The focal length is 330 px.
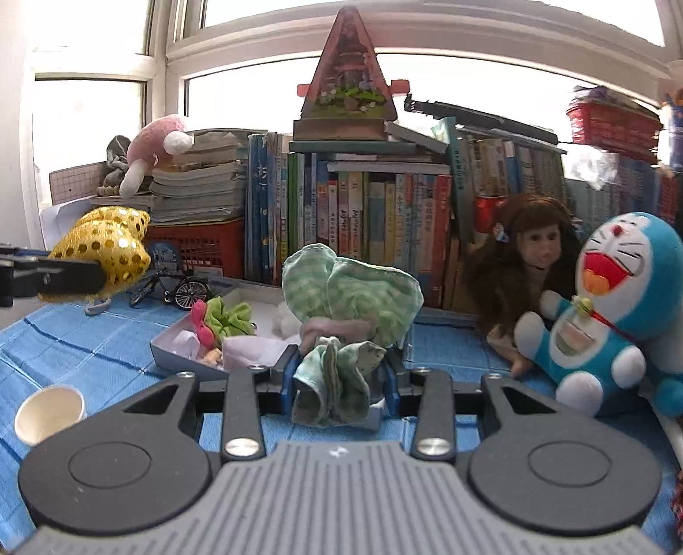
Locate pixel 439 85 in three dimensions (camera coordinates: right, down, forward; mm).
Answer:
(214, -417, 605)

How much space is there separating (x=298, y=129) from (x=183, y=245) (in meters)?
0.316

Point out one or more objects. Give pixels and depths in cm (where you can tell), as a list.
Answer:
- doll (528, 267): 41.0 cm
- green checked bow (350, 293): 13.6 cm
- paper cup (50, 413)
- shallow tray (176, 350): 37.1 cm

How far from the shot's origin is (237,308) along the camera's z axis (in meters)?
0.444

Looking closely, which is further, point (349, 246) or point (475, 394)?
point (349, 246)

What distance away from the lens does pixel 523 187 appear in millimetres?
506

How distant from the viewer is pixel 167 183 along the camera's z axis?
545 mm

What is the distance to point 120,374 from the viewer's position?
349 mm

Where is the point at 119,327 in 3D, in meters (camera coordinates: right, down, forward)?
(-0.368, 0.083, 0.452)

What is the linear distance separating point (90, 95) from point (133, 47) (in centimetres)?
20.6

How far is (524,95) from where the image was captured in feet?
1.830

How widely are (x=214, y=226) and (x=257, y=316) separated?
0.187 metres

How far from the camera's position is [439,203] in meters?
0.515

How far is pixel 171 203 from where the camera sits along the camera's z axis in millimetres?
559

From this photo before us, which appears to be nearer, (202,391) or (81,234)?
(202,391)

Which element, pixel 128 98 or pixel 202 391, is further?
pixel 128 98

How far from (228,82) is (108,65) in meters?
0.337

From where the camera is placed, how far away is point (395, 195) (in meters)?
0.544
